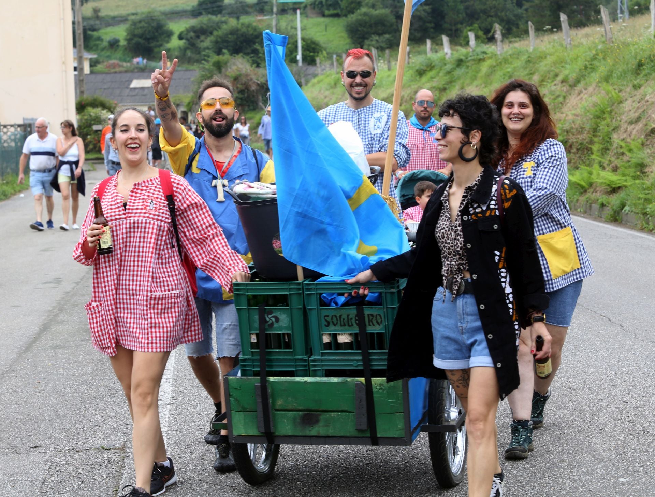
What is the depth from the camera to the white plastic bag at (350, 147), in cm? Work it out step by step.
Edges: (330, 124), (370, 174)
Physical span parallel to the image plane: about 36.0 cm
Span in pixels = sqrt((370 - 330)^2 + (174 - 124)^2) = 64 px
Focal length: about 810 px
Depth = focal length * physical span / span in pixels = 810 * 36.0 / 64 = 455.6 cm
